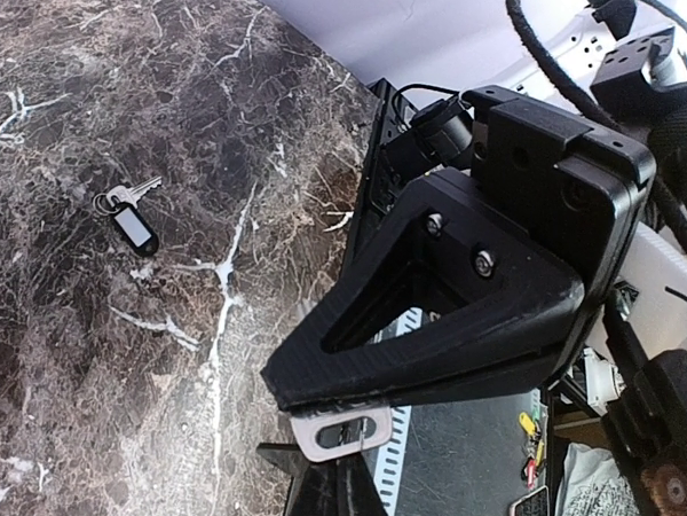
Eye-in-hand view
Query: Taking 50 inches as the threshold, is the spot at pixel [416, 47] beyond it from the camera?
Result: Nope.
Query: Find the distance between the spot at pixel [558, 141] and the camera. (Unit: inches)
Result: ~3.3 inches.
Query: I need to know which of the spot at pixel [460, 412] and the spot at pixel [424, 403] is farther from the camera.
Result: The spot at pixel [460, 412].
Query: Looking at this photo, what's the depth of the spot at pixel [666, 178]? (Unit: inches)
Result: ~4.9 inches.
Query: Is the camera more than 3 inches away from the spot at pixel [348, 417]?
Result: Yep.
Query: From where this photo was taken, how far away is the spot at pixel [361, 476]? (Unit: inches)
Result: ~3.0 inches.
